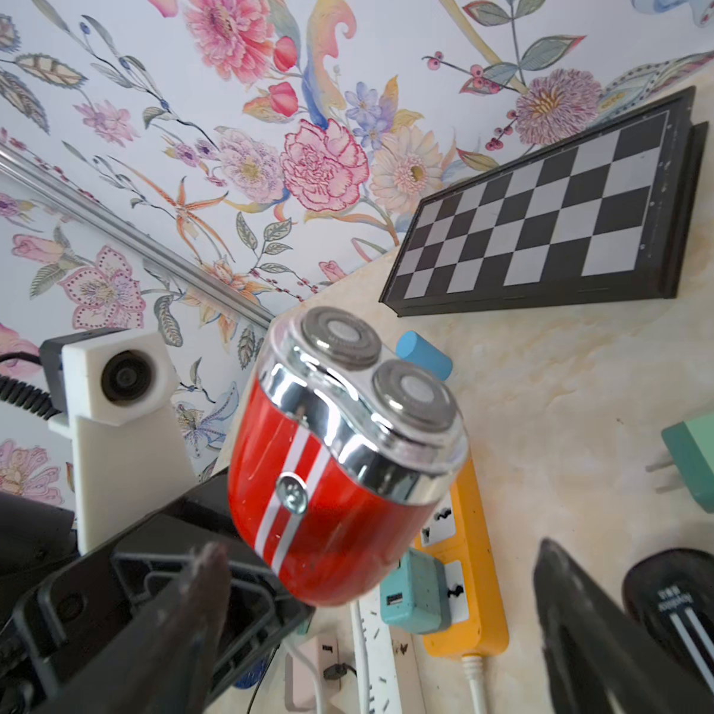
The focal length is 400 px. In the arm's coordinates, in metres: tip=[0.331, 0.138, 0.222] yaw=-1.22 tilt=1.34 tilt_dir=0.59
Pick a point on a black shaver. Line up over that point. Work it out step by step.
Black shaver: at (713, 623)
Spot straight below the gripper: (681, 675)
Error right in the picture ~ 0.030 m
Error up in the picture ~ 0.012 m
Picture right, in the arm's axes = (cos(yaw), sin(yaw)) = (cos(-1.22), sin(-1.22)) = (0.344, -0.939)
Picture up, in the arm's axes = (-sin(yaw), cos(yaw)) = (0.939, 0.344)
Move = error right * picture right + error up * picture up = 0.030 * (0.344, -0.939) + 0.012 * (0.939, 0.344) = (0.022, -0.024) m
Goal = tip + move = (0.331, 0.138) + (0.022, -0.024) = (0.353, 0.114) m
Length of the move = sqrt(0.022**2 + (-0.024)**2) = 0.033 m
Already lined up (within 0.02 m)? 0.033 >= 0.02, so no
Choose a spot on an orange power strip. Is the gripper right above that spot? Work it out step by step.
Orange power strip: at (466, 557)
Spot straight below the gripper: (681, 675)
Error right in the picture ~ -0.096 m
Error up in the picture ~ 0.066 m
Picture right, in the arm's axes = (cos(yaw), sin(yaw)) = (cos(-1.22), sin(-1.22)) = (0.344, -0.939)
Picture up, in the arm's axes = (-sin(yaw), cos(yaw)) = (0.939, 0.344)
Move = error right * picture right + error up * picture up = -0.096 * (0.344, -0.939) + 0.066 * (0.939, 0.344) = (0.029, 0.113) m
Goal = tip + move = (0.331, 0.138) + (0.029, 0.113) = (0.360, 0.251) m
Length of the move = sqrt(0.029**2 + 0.113**2) = 0.117 m
Lined up (within 0.02 m)? 0.117 >= 0.02, so no
